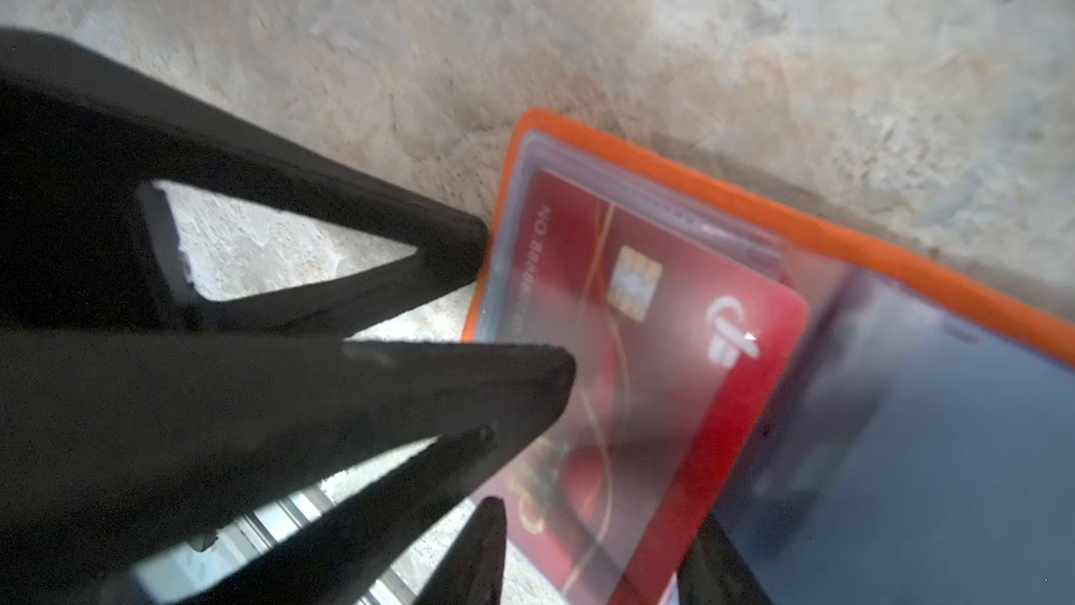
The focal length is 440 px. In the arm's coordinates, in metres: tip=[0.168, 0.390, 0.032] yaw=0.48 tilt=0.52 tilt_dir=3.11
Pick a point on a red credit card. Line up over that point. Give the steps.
Red credit card: at (620, 473)
Spot straight below the gripper: (577, 524)
Offset right in the image ~ 0.010 m
Offset up in the image ~ 0.016 m
Image right, in the arm's axes = (cos(yaw), sin(yaw)) = (cos(0.48), sin(0.48)) = (0.887, 0.462)
Image up, in the arm's axes = (-sin(yaw), cos(yaw)) = (-0.462, 0.887)
Move = offset right * image right + offset up * image up = 0.010 * (0.887, 0.462) + 0.016 * (-0.462, 0.887) = (0.001, 0.019) m
Goal = tip + move = (0.168, 0.390) + (0.001, 0.019) = (0.169, 0.409) m
Length of the move = sqrt(0.001**2 + 0.019**2) = 0.019 m
Lined up before the move (within 0.02 m)? 0.019 < 0.02, so yes
